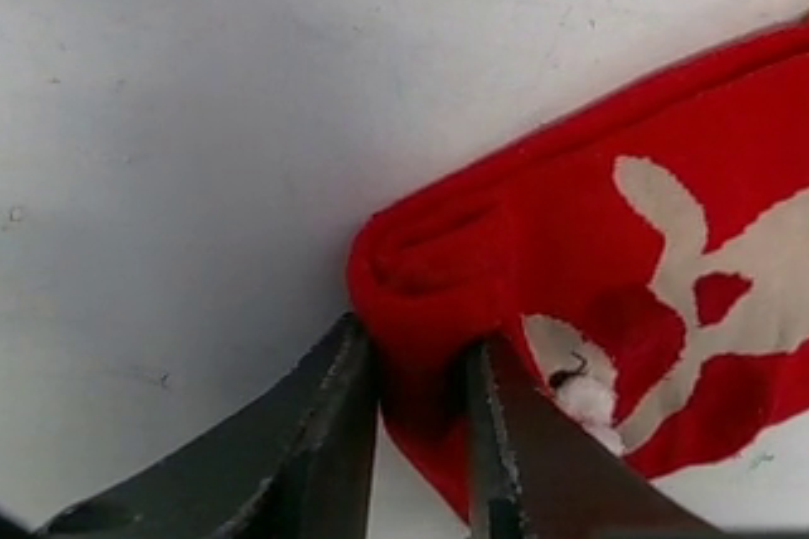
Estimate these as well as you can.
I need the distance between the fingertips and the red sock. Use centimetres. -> 5.2 centimeters
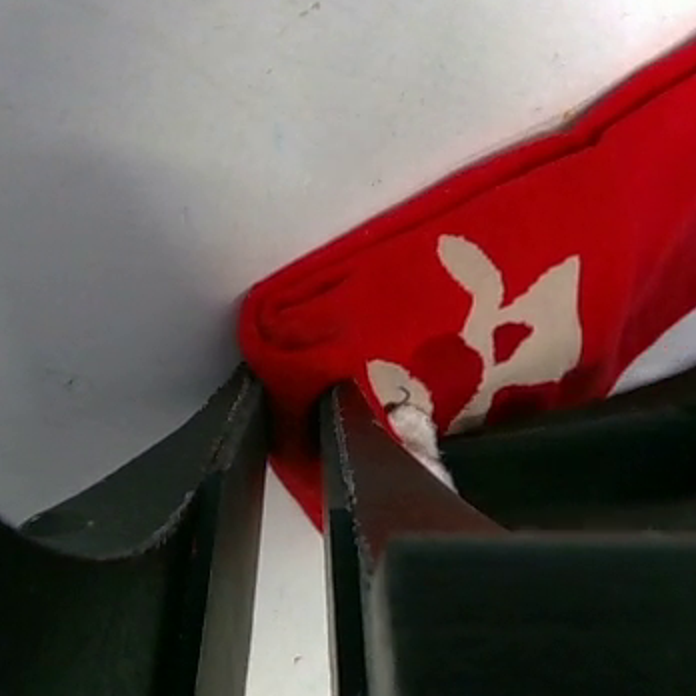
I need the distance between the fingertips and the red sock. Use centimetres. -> 5.3 centimeters
